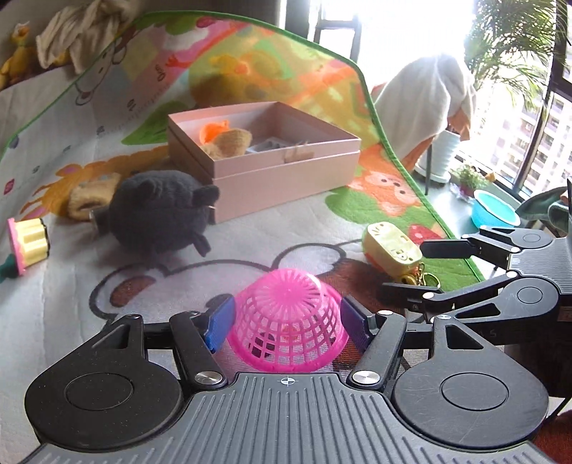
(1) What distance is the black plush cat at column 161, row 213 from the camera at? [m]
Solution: About 0.181 m
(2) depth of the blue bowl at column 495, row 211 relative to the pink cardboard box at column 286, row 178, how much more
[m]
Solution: About 0.956 m
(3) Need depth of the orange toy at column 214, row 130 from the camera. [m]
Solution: About 0.364 m
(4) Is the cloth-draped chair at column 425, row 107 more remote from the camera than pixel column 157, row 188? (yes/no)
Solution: Yes
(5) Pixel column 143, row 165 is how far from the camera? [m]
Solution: About 0.352 m
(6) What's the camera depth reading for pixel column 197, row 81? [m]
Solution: About 0.450 m
